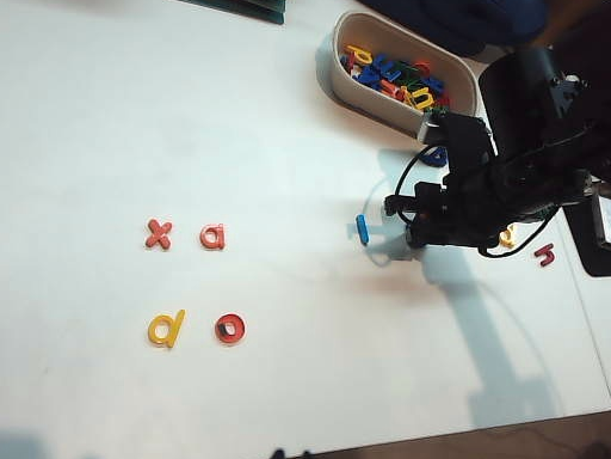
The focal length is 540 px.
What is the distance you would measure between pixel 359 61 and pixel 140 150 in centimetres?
28.1

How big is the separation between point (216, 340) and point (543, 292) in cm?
38.8

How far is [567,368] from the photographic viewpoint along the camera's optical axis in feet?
1.91

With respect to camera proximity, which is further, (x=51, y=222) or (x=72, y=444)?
(x=51, y=222)

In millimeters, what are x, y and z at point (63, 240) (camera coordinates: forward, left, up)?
(451, 192, -10)

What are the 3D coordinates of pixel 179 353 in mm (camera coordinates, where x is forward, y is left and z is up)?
(444, 102, -100)

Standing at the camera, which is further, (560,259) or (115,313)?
(560,259)

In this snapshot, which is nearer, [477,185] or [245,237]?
[477,185]

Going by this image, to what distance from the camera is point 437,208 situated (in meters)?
0.48

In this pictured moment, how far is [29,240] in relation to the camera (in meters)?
0.44

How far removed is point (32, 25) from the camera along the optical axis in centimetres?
52.3

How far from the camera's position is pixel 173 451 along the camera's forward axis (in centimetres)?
41.3

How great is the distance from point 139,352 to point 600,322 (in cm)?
52.7

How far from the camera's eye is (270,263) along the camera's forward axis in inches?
19.95

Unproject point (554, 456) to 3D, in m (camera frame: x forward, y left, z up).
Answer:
(1.388, -0.664, -0.605)

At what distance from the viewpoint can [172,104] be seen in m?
0.54

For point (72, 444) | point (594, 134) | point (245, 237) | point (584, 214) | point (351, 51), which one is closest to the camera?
point (594, 134)

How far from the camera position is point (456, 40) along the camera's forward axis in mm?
716

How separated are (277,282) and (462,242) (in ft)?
0.59

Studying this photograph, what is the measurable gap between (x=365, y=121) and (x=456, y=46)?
0.662 ft

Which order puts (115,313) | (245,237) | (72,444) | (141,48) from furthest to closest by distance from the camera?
(141,48) → (245,237) → (115,313) → (72,444)

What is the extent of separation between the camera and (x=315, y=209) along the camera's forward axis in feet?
1.81

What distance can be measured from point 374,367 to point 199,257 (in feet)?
0.62
